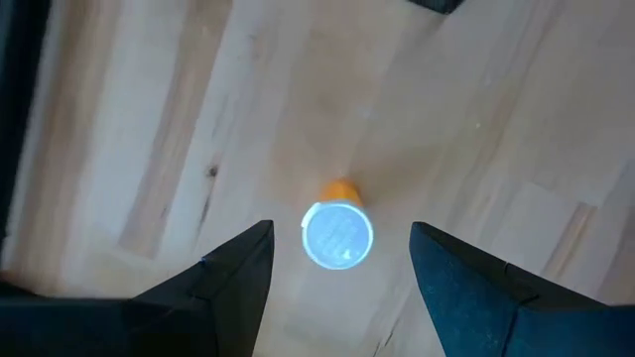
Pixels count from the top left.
I need the approach-axis distance from the fingertips to the white cap. I need it in m. -> 0.016
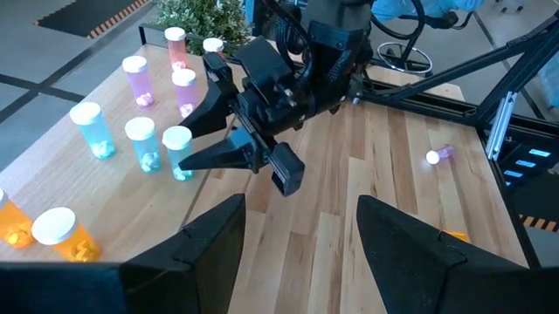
I need the approach-axis distance from the fingertips to the white cap at [55, 225]. I need it in m. -> 0.077
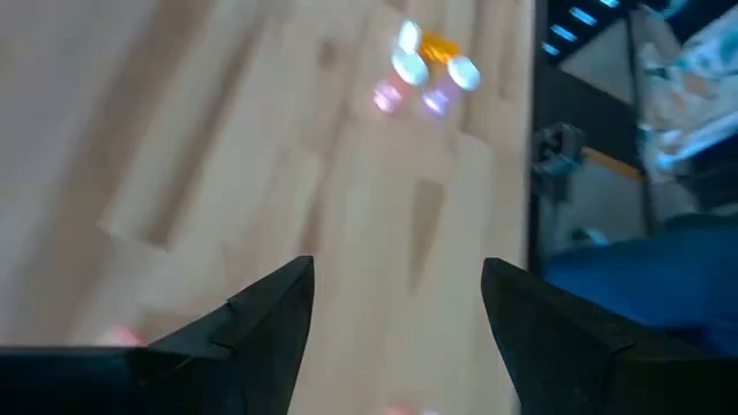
I need the approach-axis distance from the fingertips to the translucent pink bottle at [459, 81]. I need it in m. -> 0.273
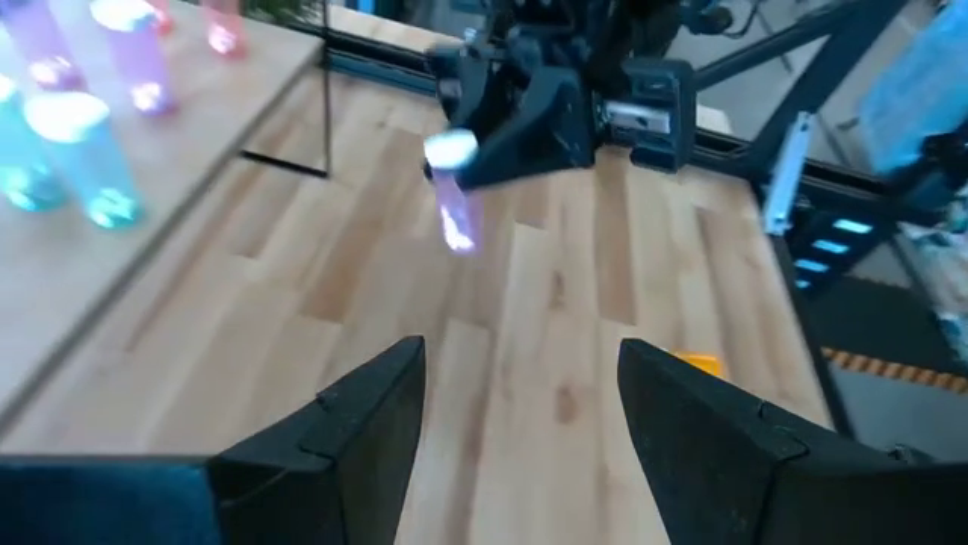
I need the approach-axis distance from the fingertips to the white cap at [65, 114]. I need it in m. -> 0.125
